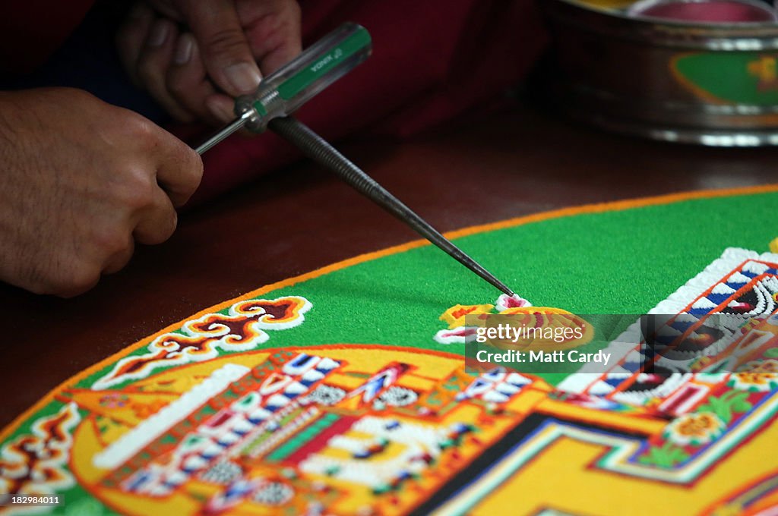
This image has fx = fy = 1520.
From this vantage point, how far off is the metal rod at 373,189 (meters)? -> roughly 0.988 meters
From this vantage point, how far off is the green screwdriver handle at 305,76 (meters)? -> roughly 1.039 meters
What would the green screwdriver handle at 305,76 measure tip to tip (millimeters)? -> roughly 104 millimeters
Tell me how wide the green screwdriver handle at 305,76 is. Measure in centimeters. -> roughly 2.8 centimeters
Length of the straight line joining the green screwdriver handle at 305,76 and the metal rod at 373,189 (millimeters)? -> roughly 105 millimeters
